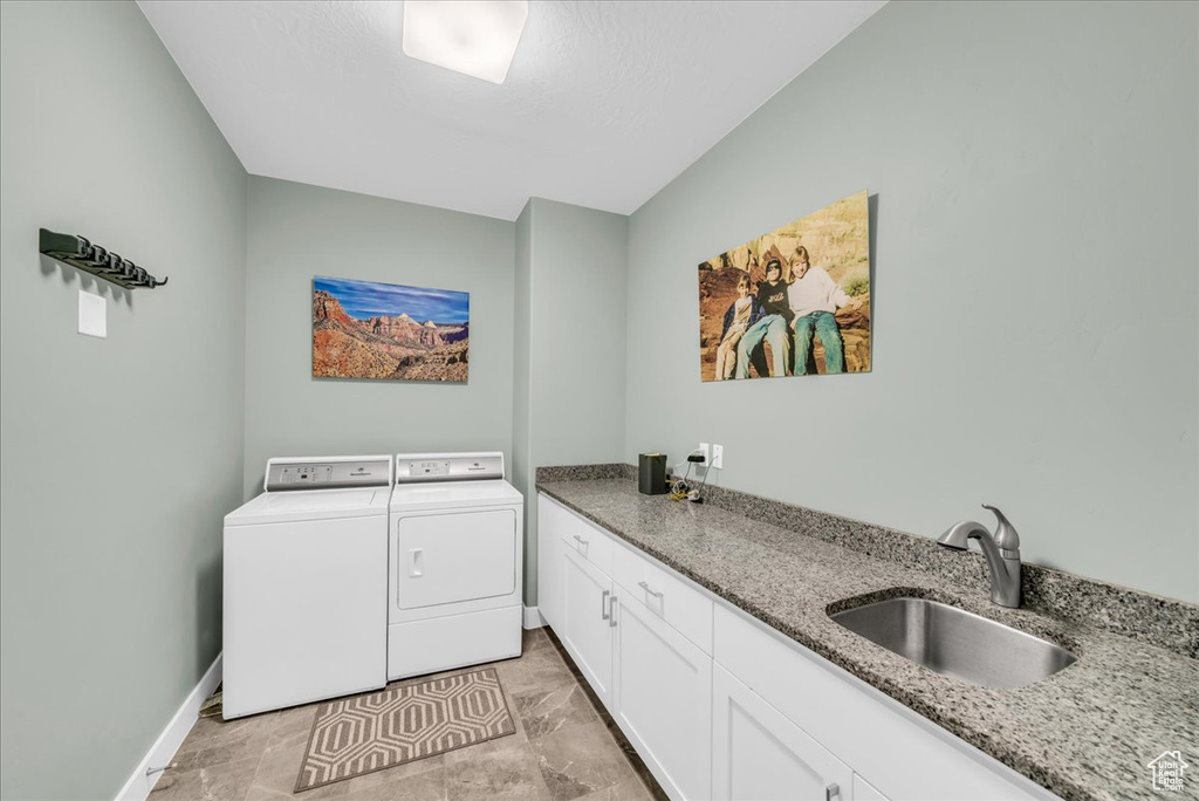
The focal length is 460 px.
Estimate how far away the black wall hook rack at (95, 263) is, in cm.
122.7
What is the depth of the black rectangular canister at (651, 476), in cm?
240.8
